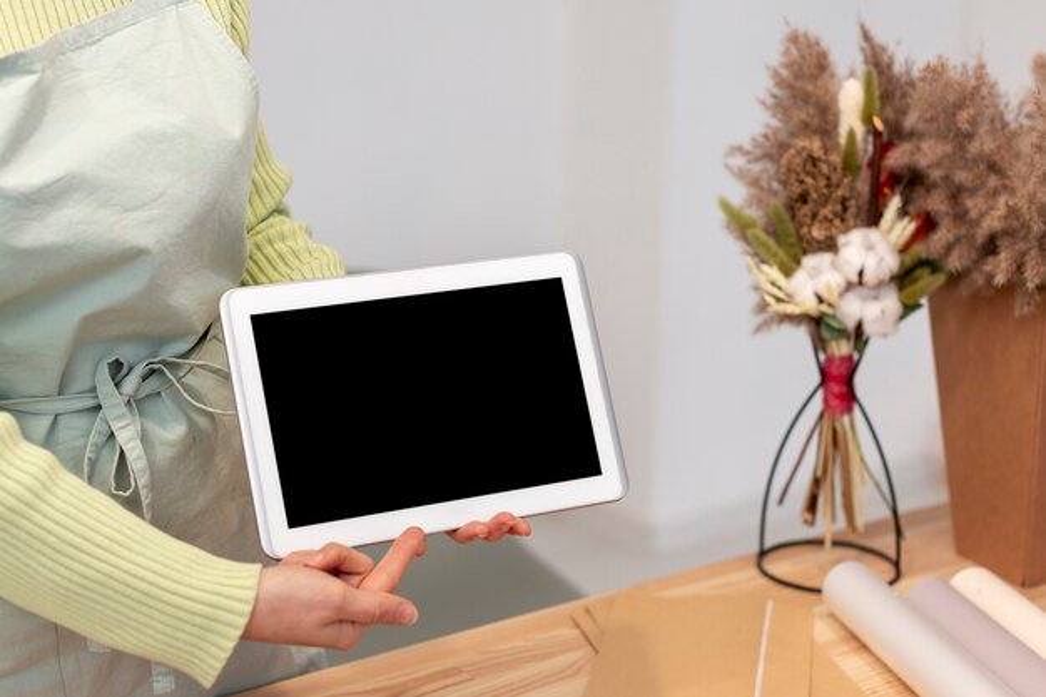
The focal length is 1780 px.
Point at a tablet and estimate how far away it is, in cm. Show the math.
Position in the image: (421, 400)
Endpoints: (238, 413), (605, 383)
Size in pixels = √((605 - 238)² + (413 - 383)²) = 368 px
True size ≈ 22.3 cm
Distance = focal length × true size / size in pixels = 1780 × 22.3 / 368 = 107.9 cm
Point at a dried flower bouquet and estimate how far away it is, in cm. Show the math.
Position in the image: (834, 238)
Endpoints: (814, 37), (829, 544)
Size in pixels = √((829 - 814)² + (544 - 37)²) = 507 px
True size ≈ 37.3 cm
Distance = focal length × true size / size in pixels = 1780 × 37.3 / 507 = 131.0 cm
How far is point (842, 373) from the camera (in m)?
1.324
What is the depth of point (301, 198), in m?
1.878
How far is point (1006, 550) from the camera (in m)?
1.350
